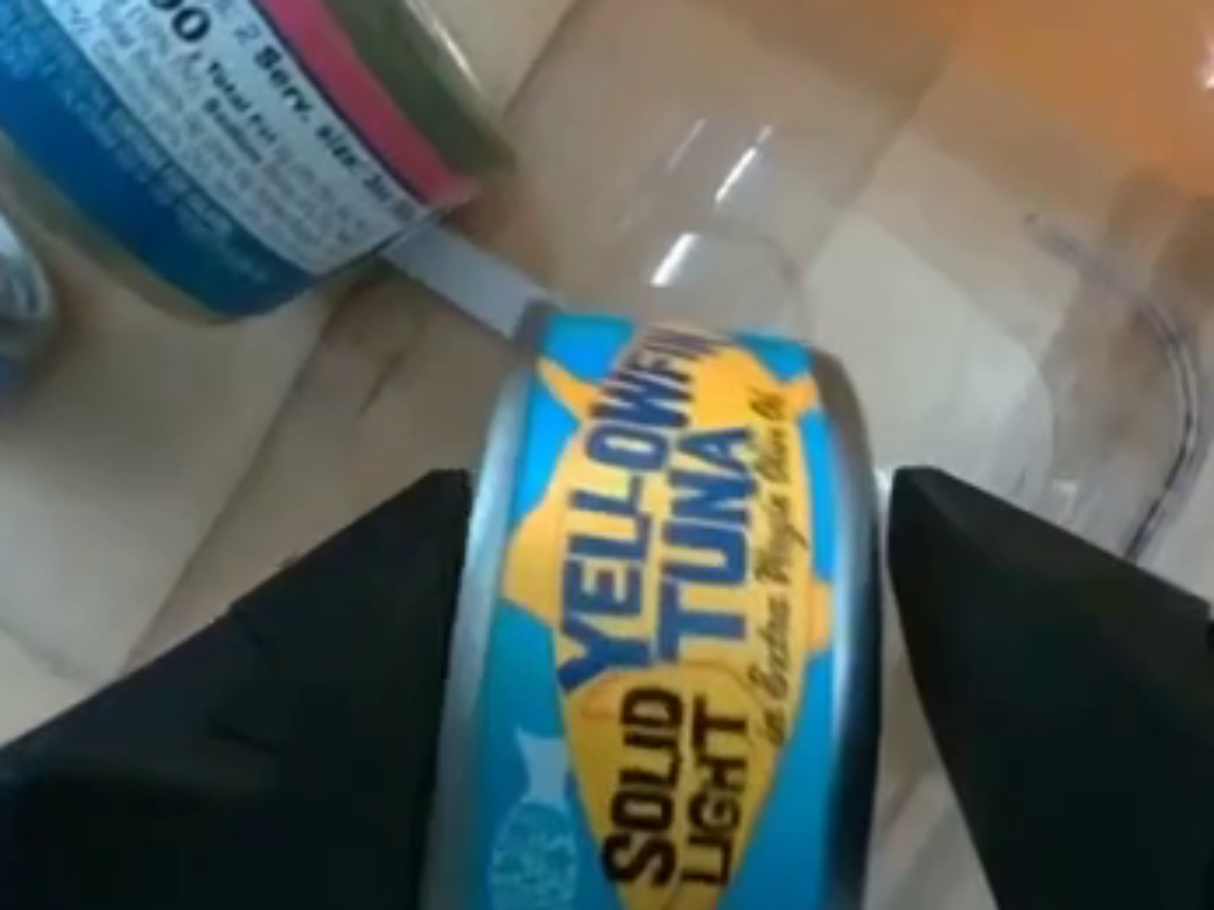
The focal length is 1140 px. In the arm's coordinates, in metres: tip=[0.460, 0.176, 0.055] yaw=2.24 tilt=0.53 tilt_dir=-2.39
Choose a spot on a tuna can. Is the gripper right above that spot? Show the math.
Tuna can: pixel (659, 740)
Where the gripper would land: (691, 508)
Error right in the picture ≈ -0.004 m
Error up in the picture ≈ -0.018 m
Picture right, in the arm's axes = (cos(yaw), sin(yaw)) = (cos(2.24), sin(2.24)) = (-0.620, 0.784)
Picture up, in the arm's axes = (-sin(yaw), cos(yaw)) = (-0.784, -0.620)
Move = error right × picture right + error up × picture up = -0.004 × (-0.620, 0.784) + (-0.018) × (-0.784, -0.620) = (0.017, 0.008) m
New position = tip + move = (0.460, 0.176) + (0.017, 0.008) = (0.477, 0.184) m
Length of the move = √(0.017² + 0.008²) = 0.019 m
Lined up (within 0.02 m)? 0.019 < 0.02, so yes
